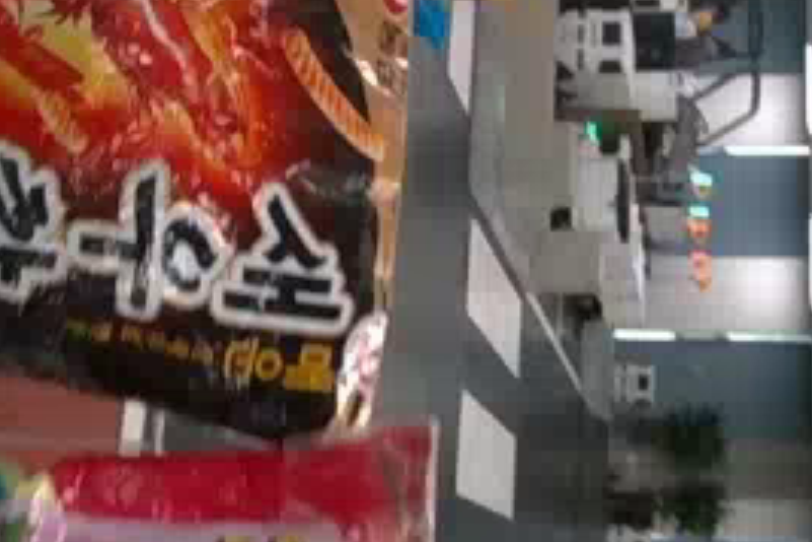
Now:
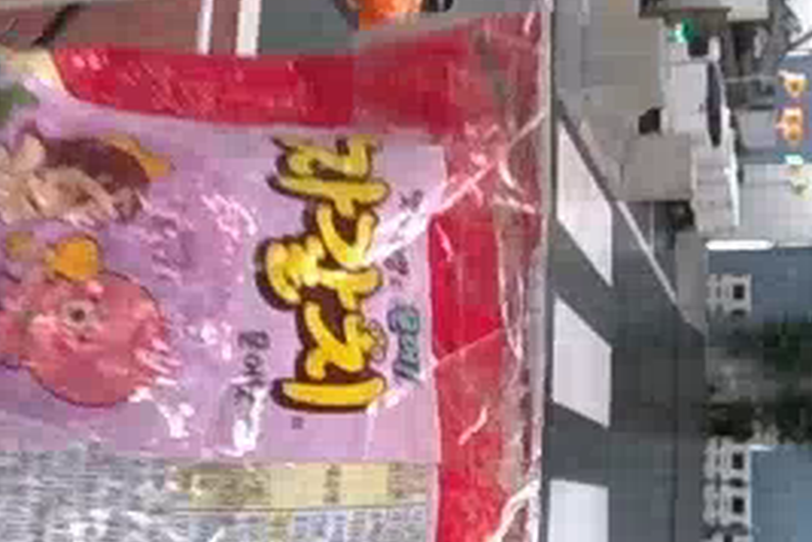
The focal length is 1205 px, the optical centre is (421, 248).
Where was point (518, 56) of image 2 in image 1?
[410, 468]
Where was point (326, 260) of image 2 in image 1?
out of view
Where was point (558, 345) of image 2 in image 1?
[464, 441]
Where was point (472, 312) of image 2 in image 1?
out of view
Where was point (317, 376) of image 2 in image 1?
out of view
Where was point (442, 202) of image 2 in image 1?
out of view
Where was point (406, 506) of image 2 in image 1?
out of view
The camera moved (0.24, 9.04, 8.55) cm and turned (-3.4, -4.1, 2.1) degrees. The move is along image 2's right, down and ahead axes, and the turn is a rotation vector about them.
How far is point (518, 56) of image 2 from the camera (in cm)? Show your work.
Same point in image 1: (410, 468)
Lens distortion: small
Without the rotation = (410, 468) rotated by (3.4, 4.1, -2.1) degrees = (503, 394)
Parallax in y = 394 - 56 = 338 px
Pixels from centre = 394 - 248 = 146 px
Depth = (focal length * move down - pixels from centre * move ahead) / parallax = (1205 * 9.04 - 146 * 8.55) / 338 = (10893.2 - 1248.3) / 338 = 9644.9 / 338 = 28.5 cm
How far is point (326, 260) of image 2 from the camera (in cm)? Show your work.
Same point in image 1: out of view, so can't triangulate
Depth by eye: about 25.2 cm
